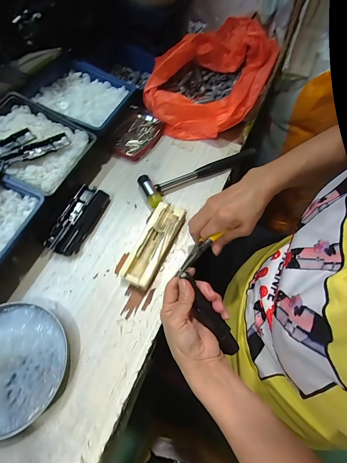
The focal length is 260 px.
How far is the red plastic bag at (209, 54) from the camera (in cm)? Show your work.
Edge pixels: (164, 131), (278, 43)
Actual span ~ 30.0 cm
Span in the image = sqrt((278 - 164)**2 + (131 - 43)**2) = 144 px
Distance = focal length * actual span / span in the image = 260 * 30.0 / 144 = 54.2 cm
